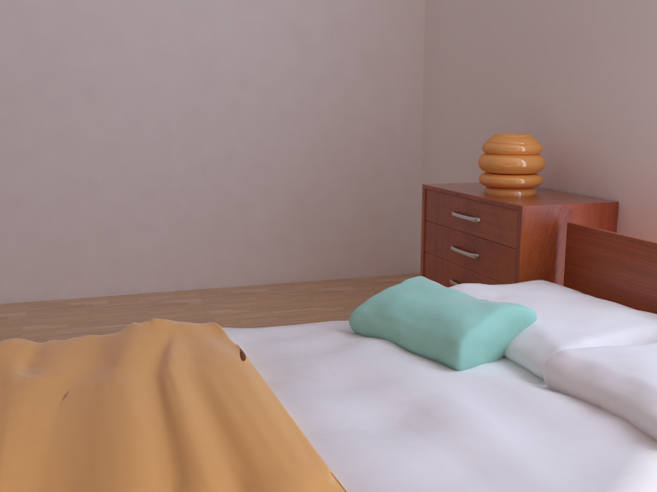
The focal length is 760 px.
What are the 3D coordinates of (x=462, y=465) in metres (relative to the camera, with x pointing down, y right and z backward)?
(0.41, 0.25, -1.40)

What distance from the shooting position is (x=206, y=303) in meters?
3.76

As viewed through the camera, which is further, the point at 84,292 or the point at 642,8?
the point at 84,292

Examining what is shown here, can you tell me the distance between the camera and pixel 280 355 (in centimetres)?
202

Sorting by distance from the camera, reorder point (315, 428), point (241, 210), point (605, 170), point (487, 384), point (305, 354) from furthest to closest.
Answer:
point (241, 210), point (605, 170), point (305, 354), point (487, 384), point (315, 428)

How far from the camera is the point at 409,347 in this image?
1989mm

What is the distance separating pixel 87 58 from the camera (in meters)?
3.68

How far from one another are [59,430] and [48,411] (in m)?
0.10

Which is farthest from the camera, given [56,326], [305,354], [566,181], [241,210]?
[241,210]

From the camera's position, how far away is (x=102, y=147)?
12.4ft

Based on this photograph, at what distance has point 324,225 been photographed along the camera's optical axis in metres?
4.21

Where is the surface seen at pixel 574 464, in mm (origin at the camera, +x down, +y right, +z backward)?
(410, 462, -1405)

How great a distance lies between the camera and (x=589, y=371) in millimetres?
1675

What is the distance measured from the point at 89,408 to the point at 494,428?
2.75 ft

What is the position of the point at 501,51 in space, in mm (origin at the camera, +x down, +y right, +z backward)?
(-892, 793, -3456)

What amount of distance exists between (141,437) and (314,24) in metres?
3.00

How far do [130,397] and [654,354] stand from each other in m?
1.17

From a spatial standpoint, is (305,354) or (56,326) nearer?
(305,354)

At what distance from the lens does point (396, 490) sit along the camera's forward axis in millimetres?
1282

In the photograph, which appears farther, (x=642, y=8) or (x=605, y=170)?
(x=605, y=170)

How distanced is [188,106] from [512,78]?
1610 mm

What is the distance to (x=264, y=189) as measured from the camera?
160 inches

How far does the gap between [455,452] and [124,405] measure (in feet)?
2.24
